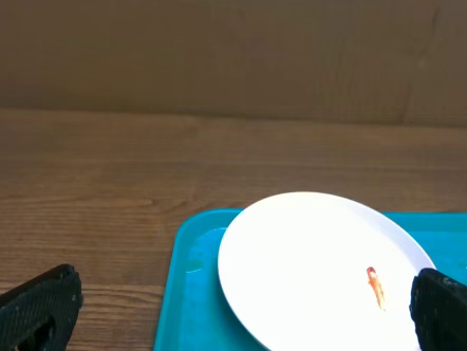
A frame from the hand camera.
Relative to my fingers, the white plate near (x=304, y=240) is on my right.
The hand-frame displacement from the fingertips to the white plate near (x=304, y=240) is 5.7 cm right, 14.4 cm down and 19.7 cm forward.
